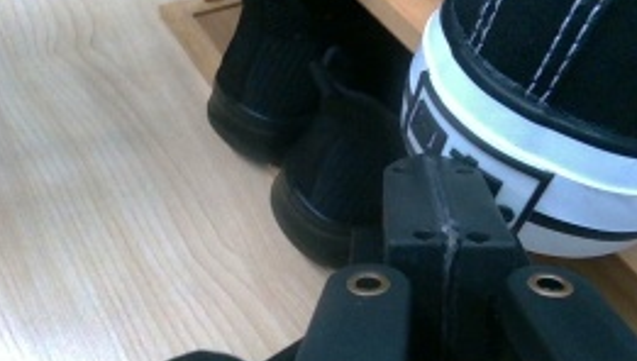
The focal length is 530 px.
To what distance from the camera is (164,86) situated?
0.41m

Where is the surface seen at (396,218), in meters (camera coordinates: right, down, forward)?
(0.013, 0.006, 0.087)

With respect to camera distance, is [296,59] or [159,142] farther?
[159,142]

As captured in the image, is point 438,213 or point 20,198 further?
point 20,198

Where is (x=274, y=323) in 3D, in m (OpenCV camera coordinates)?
(-0.024, 0.080, 0.304)

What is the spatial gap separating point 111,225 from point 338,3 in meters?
0.19

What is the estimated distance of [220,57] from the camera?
41.7cm

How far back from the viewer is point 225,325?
0.30m

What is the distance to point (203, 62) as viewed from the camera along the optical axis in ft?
1.36

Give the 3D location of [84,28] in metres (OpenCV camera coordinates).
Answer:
(-0.185, -0.122, 0.443)

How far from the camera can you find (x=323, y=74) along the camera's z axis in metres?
0.24

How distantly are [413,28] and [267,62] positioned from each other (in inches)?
5.93

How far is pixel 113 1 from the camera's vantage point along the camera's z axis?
1.532 ft

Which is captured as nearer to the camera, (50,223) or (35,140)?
(50,223)

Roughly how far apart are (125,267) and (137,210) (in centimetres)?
3.9

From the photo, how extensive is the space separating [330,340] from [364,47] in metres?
0.23

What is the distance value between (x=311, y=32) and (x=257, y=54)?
0.04m

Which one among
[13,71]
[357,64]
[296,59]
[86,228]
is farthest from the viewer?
[13,71]

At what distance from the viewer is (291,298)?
31.3cm

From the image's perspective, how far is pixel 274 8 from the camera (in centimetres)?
28.3

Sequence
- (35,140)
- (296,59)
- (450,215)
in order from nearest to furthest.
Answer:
1. (450,215)
2. (296,59)
3. (35,140)

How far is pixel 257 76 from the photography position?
31.5cm

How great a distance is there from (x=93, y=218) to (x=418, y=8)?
0.815 feet
